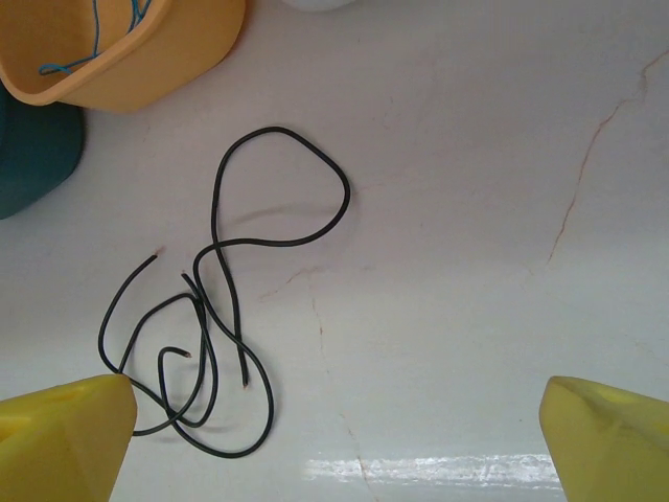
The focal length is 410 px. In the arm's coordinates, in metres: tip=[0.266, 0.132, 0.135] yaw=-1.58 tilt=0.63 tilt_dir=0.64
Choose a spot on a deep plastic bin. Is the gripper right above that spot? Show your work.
Deep plastic bin: at (182, 37)
Spot straight below the gripper: (435, 324)
Gap right in the picture ≈ -0.122 m
Gap up in the picture ≈ 0.148 m
Picture right, in the arm's axes = (cos(yaw), sin(yaw)) = (cos(-1.58), sin(-1.58)) = (-0.009, -1.000)
Picture up, in the arm's axes = (-sin(yaw), cos(yaw)) = (1.000, -0.009)
Move = gap right × picture right + gap up × picture up = -0.122 × (-0.009, -1.000) + 0.148 × (1.000, -0.009) = (0.149, 0.121) m
Goal = tip + move = (0.266, 0.132) + (0.149, 0.121) = (0.415, 0.253) m
Distance to move = √(0.149² + 0.121²) = 0.192 m
Lined up (within 0.02 m)? 0.192 ≥ 0.02, so no
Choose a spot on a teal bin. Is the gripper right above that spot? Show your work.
Teal bin: at (40, 136)
Spot straight below the gripper: (435, 324)
Gap right in the picture ≈ -0.255 m
Gap up in the picture ≈ 0.114 m
Picture right, in the arm's axes = (cos(yaw), sin(yaw)) = (cos(-1.58), sin(-1.58)) = (-0.009, -1.000)
Picture up, in the arm's axes = (-sin(yaw), cos(yaw)) = (1.000, -0.009)
Move = gap right × picture right + gap up × picture up = -0.255 × (-0.009, -1.000) + 0.114 × (1.000, -0.009) = (0.116, 0.254) m
Goal = tip + move = (0.266, 0.132) + (0.116, 0.254) = (0.382, 0.386) m
Distance to move = √(0.116² + 0.254²) = 0.279 m
Lined up (within 0.02 m)? 0.279 ≥ 0.02, so no
